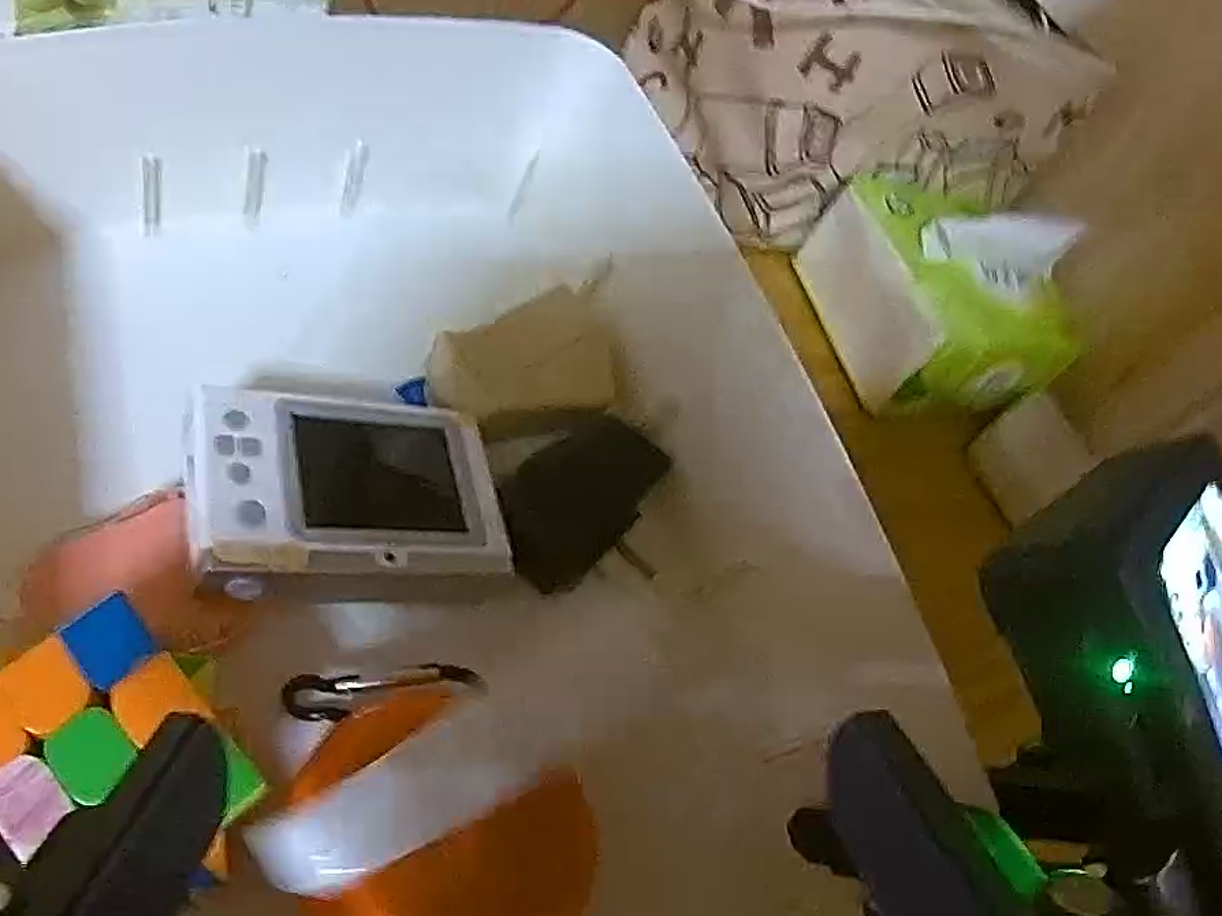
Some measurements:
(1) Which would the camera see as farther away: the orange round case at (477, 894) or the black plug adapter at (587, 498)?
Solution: the black plug adapter
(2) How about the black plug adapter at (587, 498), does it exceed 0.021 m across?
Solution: yes
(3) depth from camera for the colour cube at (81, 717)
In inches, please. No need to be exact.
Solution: 6 in
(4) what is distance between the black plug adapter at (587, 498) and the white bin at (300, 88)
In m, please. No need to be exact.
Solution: 0.16 m
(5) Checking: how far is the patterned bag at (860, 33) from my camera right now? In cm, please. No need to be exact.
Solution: 27 cm
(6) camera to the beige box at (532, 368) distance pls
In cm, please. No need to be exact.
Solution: 27 cm
